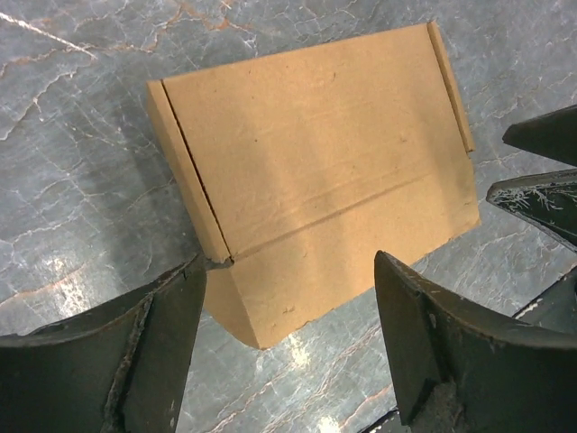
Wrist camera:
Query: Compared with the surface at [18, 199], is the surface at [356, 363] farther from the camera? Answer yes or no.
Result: Yes
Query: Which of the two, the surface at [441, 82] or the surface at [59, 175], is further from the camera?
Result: surface at [441, 82]
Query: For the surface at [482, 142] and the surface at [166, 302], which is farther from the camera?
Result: surface at [482, 142]
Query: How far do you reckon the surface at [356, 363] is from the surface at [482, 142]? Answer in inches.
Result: 8.8
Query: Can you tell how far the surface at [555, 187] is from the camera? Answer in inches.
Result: 7.2
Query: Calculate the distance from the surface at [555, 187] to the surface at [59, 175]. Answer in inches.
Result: 10.3
